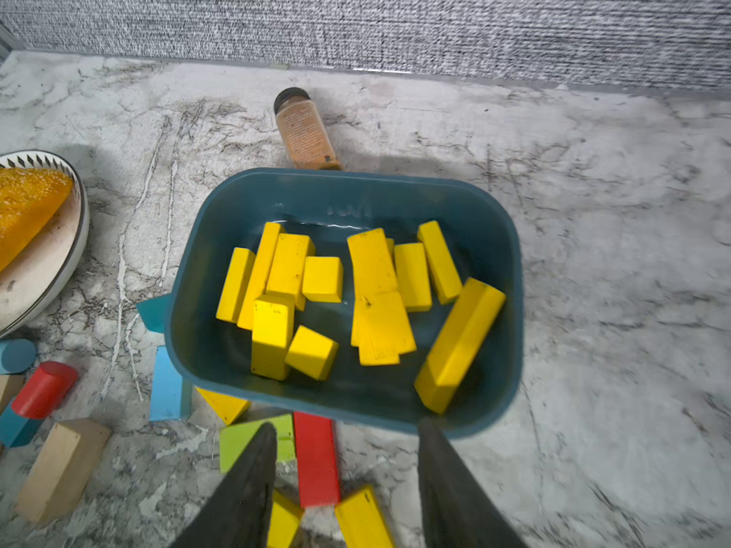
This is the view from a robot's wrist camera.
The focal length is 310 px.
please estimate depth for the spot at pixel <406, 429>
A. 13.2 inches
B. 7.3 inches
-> B. 7.3 inches
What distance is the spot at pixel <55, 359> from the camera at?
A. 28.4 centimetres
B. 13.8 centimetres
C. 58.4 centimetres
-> A. 28.4 centimetres
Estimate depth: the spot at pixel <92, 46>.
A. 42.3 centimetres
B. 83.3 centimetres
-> A. 42.3 centimetres
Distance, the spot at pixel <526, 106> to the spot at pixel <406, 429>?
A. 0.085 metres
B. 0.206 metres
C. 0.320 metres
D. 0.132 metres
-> C. 0.320 metres
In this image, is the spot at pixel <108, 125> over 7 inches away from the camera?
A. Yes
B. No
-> A. Yes
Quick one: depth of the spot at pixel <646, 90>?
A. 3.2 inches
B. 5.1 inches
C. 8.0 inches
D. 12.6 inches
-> D. 12.6 inches
